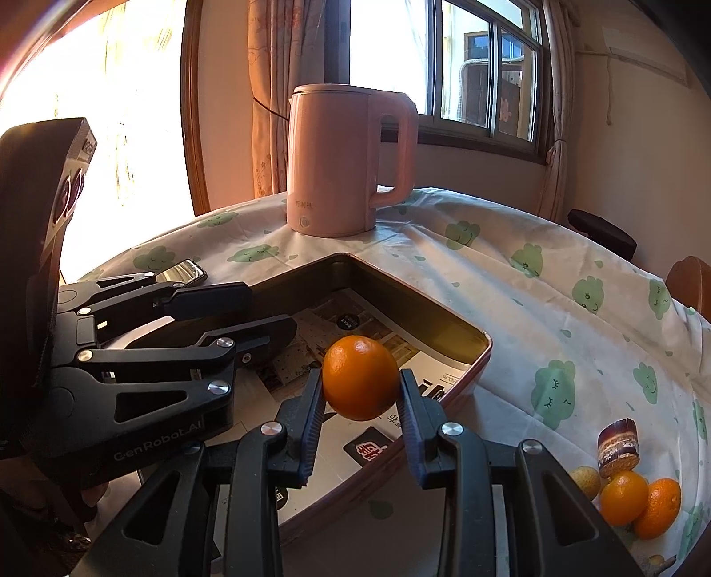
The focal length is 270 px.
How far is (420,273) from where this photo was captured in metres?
0.290

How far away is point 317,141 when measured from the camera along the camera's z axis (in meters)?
0.299

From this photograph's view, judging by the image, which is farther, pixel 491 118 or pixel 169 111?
pixel 491 118

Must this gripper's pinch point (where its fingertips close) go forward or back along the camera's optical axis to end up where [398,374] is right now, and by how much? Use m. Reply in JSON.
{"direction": "back", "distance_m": 0.019}

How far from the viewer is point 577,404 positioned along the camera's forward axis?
0.494 ft

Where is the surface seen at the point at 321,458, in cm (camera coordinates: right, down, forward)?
(-2.1, 8.5, 13.4)

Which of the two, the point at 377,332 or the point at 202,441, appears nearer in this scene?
the point at 202,441

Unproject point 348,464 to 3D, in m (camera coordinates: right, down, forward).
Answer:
(-0.006, 0.087, 0.131)

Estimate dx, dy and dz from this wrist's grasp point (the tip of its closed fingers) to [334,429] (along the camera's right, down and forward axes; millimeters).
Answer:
(-15, 36, 20)

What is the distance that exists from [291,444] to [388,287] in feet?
0.500

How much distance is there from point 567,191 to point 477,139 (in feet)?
3.914

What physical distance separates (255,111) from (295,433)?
1.008 metres

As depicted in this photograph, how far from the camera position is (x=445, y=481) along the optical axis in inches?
2.55

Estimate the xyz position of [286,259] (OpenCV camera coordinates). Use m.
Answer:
(-0.087, -0.056, 0.318)

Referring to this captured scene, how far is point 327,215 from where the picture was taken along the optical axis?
1.165ft

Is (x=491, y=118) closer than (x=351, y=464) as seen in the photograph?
No

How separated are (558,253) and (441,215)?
17.2 centimetres

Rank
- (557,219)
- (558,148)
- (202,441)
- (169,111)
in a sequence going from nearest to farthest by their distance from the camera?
(202,441) < (169,111) < (558,148) < (557,219)

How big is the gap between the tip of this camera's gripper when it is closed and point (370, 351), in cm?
2.8

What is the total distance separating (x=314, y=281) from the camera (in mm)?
229

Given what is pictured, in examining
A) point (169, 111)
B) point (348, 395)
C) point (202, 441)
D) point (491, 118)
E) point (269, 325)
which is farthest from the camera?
point (491, 118)

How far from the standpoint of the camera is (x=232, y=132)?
0.748 metres

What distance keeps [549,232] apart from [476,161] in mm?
1329

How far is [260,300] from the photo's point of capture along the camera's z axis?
0.656 ft

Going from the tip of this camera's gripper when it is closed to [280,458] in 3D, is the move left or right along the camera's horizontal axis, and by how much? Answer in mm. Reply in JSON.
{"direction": "left", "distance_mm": 24}

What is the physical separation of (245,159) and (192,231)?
0.667 meters

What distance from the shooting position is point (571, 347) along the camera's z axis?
19.7cm
